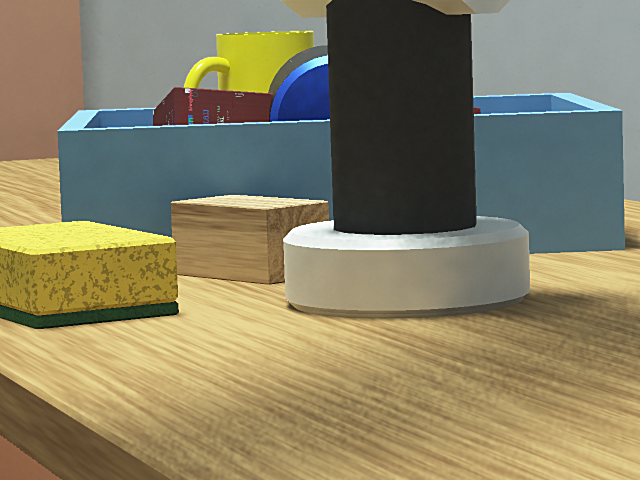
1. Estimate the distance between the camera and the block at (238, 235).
1.23 m
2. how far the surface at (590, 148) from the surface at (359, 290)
0.26 m
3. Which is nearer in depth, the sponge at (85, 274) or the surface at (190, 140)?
the sponge at (85, 274)
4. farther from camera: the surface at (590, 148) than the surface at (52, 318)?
yes
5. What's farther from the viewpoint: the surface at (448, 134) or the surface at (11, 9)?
the surface at (11, 9)
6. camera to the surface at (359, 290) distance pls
1.08 m
